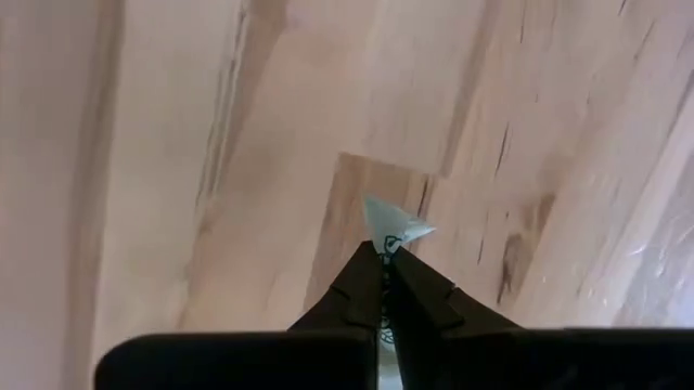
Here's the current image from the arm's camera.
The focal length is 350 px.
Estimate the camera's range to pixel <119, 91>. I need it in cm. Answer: 13.2 centimeters
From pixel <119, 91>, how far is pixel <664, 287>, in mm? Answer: 229 millimeters
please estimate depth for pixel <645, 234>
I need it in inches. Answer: 5.4 inches
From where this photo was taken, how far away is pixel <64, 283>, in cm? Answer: 14.9 centimeters
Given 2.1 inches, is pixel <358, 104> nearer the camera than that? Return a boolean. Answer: False
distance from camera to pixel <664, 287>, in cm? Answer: 14.2 centimeters
